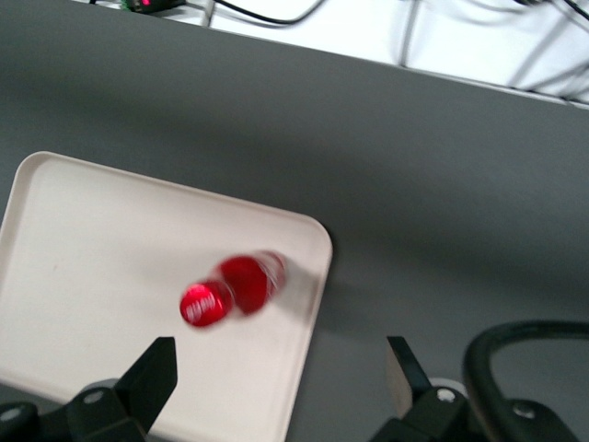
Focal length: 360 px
Q1. Could you say whether the bottle at x=244, y=281 or the tray at x=103, y=244 is closer to the end effector tips?
A: the bottle B: the tray
A1. A

